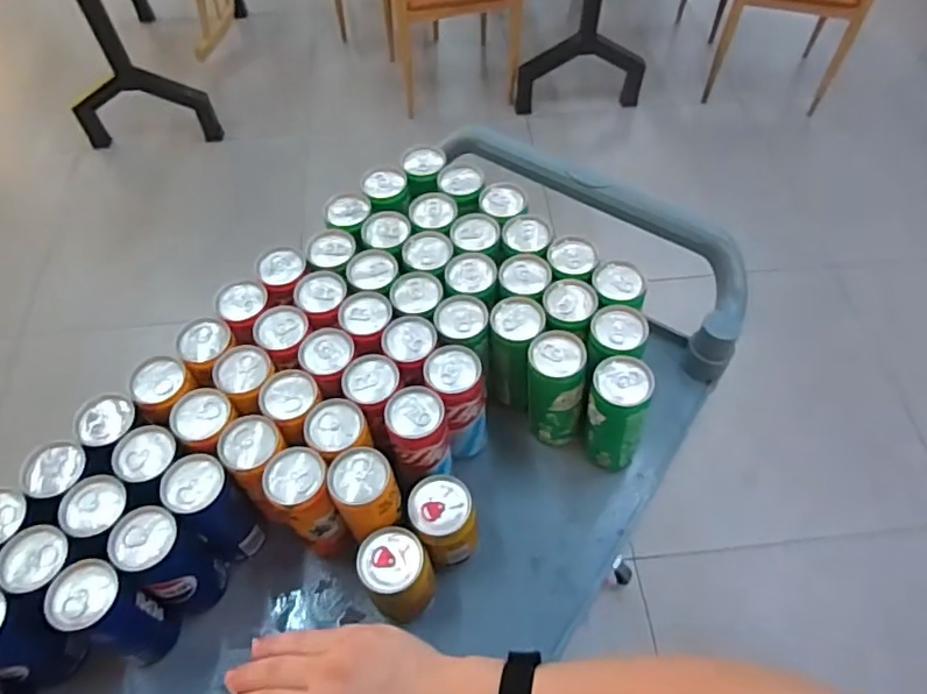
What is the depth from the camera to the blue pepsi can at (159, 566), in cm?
58.5
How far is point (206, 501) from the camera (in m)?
0.583
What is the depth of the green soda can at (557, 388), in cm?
66.6
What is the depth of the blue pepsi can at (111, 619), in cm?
56.1
